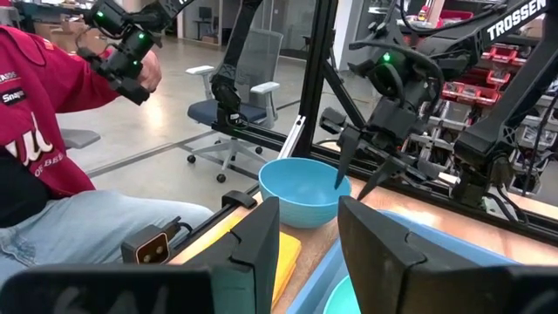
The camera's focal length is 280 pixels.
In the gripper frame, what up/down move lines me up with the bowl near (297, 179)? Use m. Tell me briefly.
Move 0.16 m down.
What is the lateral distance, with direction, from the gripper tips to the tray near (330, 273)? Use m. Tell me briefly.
That's 0.05 m to the right.
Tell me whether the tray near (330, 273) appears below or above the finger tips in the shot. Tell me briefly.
The tray near (330, 273) appears below the finger tips in the shot.
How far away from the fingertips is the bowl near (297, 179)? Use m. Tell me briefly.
approx 0.41 m
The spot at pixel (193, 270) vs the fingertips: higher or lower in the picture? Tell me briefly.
In the picture, the spot at pixel (193, 270) appears lower than the fingertips.
